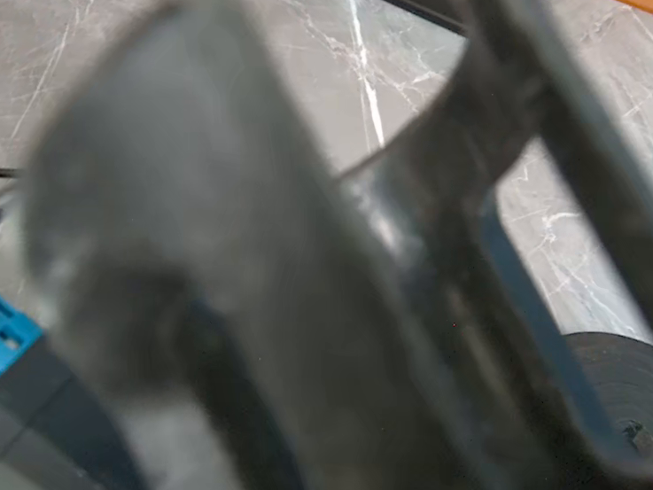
> how far is it the spot at (615, 30) to the spot at (591, 315)
Answer in mm. Digits only.
279
> Does the camera see the spot at (615, 30) from a shorter distance than the spot at (591, 315)?
nope
> How far is the spot at (325, 24) from me, looking through this camera? Answer in mm. Digits only.
462
> does the spot at (41, 33) sit closer to the lens than the spot at (19, 141) does
nope
> Camera distance of the spot at (293, 22)? Answer in mm. Digits only.
464
> how far apart the spot at (293, 22) and the spot at (325, 24)
Answer in mm. Digits only.
24
